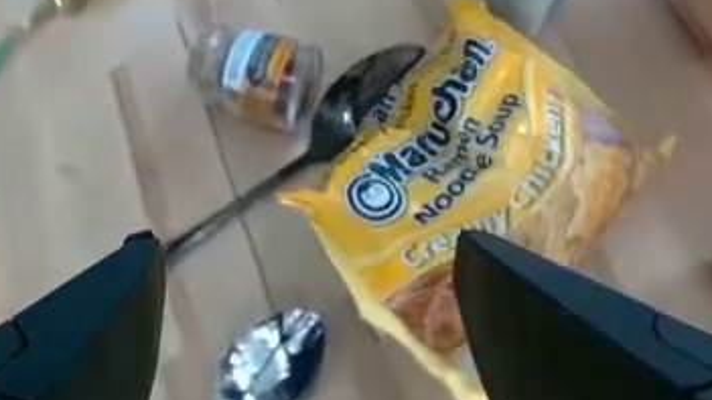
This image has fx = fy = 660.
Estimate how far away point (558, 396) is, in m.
0.077
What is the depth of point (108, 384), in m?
0.077
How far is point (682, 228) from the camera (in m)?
0.283
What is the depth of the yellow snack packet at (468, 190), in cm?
26.8
